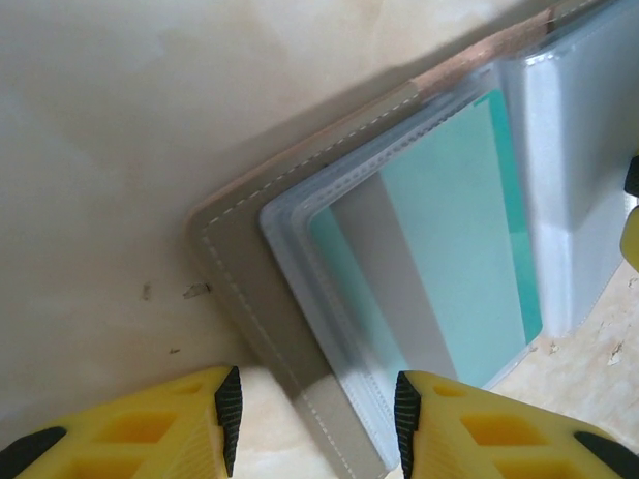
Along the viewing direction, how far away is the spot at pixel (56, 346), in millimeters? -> 73 millimeters
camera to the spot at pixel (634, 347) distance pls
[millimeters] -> 211 millimeters
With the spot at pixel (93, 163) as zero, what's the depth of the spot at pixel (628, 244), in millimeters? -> 44 millimeters
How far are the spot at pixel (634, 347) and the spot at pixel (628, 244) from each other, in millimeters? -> 138 millimeters
